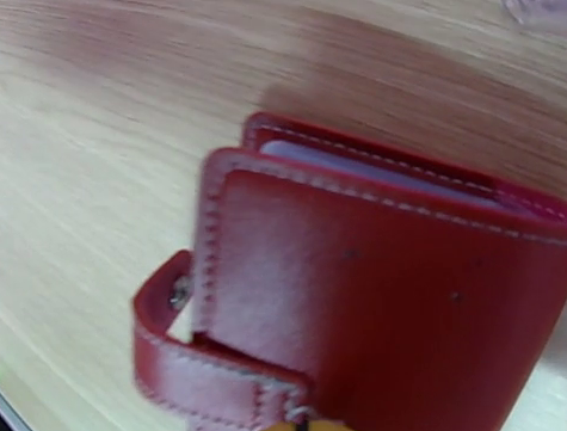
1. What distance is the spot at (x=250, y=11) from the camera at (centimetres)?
11.6 centimeters
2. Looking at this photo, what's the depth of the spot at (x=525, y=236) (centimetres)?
7.5 centimeters
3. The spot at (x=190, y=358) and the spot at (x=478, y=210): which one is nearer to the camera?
the spot at (x=478, y=210)
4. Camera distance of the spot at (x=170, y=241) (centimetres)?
15.2 centimeters
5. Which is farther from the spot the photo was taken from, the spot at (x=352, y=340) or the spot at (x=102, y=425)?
the spot at (x=102, y=425)
